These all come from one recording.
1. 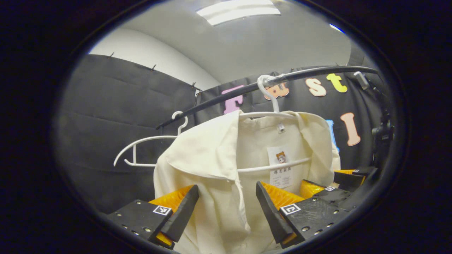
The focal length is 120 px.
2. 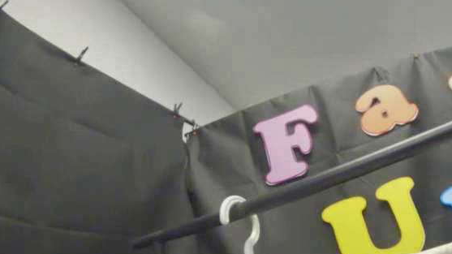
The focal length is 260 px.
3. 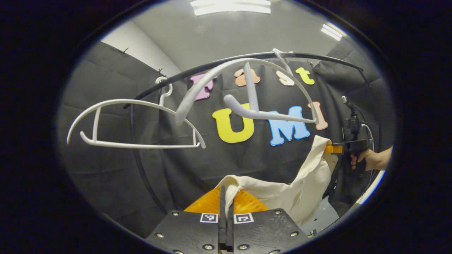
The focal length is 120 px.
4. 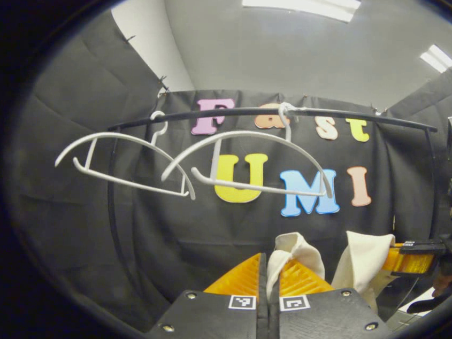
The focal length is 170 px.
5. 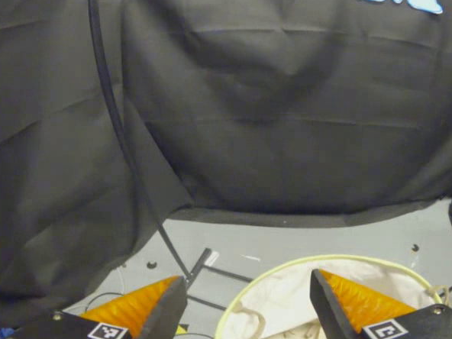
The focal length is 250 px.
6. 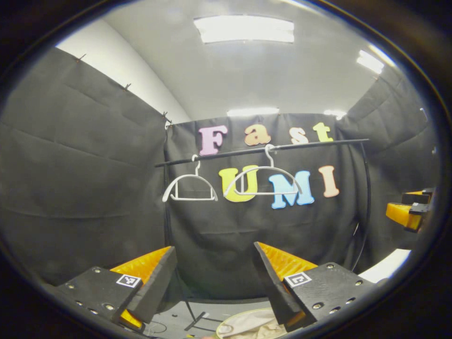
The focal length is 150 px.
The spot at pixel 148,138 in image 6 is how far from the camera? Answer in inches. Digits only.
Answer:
46.7
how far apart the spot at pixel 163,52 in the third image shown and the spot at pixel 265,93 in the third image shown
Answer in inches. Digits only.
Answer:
87.5
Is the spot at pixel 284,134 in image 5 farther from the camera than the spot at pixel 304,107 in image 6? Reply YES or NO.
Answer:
NO
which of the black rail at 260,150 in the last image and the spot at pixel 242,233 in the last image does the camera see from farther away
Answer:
spot at pixel 242,233 in the last image
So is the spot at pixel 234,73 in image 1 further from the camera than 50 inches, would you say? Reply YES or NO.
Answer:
YES
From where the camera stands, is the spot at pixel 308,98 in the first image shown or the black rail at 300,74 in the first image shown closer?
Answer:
black rail at 300,74 in the first image shown
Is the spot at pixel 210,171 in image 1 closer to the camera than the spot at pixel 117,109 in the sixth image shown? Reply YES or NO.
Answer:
YES
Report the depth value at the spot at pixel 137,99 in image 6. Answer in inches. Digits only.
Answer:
42.3
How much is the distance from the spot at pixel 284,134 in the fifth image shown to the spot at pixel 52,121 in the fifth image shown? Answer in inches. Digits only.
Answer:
32.5
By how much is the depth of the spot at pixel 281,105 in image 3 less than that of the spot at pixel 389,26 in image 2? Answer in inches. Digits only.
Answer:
37.0
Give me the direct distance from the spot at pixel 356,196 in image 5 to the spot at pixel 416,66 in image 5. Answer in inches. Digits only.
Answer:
29.1
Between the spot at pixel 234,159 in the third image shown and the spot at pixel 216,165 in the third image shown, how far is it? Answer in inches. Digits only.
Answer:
5.7
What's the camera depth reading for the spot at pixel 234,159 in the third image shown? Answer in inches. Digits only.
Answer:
31.6
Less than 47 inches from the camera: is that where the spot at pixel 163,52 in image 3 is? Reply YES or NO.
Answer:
NO
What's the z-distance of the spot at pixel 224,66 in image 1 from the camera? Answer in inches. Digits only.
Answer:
86.2
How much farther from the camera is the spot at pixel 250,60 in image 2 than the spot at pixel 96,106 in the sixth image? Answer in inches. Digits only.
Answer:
72.4
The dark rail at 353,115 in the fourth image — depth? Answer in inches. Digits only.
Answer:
11.0
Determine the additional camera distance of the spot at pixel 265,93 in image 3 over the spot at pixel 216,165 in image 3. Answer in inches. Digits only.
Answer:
5.2
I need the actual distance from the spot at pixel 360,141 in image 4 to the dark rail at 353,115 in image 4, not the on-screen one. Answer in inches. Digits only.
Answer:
40.7
